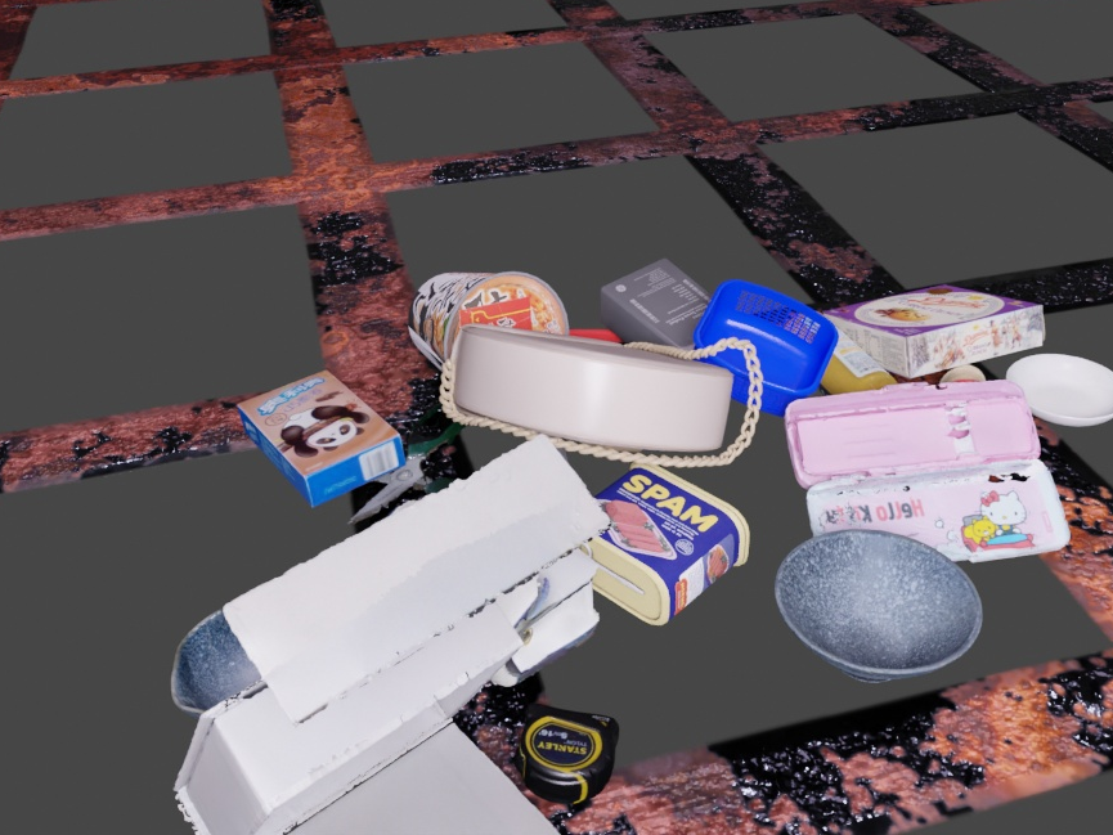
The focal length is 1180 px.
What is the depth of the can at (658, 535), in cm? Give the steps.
Edges: (607, 487), (743, 564)
Physical size ≈ 11.7 cm
Apparent size = sqrt((743 - 607)^2 + (564 - 487)^2) = 156 px
Depth = focal length * physical size / apparent size = 1180 * 11.7 / 156 = 88.5 cm
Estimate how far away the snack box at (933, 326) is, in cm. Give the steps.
Edges: (860, 348), (1043, 306)
Physical size ≈ 17.5 cm
Apparent size = sqrt((1043 - 860)^2 + (348 - 306)^2) = 188 px
Depth = focal length * physical size / apparent size = 1180 * 17.5 / 188 = 109.8 cm
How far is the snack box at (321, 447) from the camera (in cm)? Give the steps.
Edges: (238, 406), (404, 462)
Physical size ≈ 14.9 cm
Apparent size = sqrt((404 - 238)^2 + (462 - 406)^2) = 175 px
Depth = focal length * physical size / apparent size = 1180 * 14.9 / 175 = 100.5 cm
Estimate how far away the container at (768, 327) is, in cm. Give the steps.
Edges: (696, 324), (822, 378)
Physical size ≈ 12.0 cm
Apparent size = sqrt((822 - 696)^2 + (378 - 324)^2) = 137 px
Depth = focal length * physical size / apparent size = 1180 * 12.0 / 137 = 103.4 cm
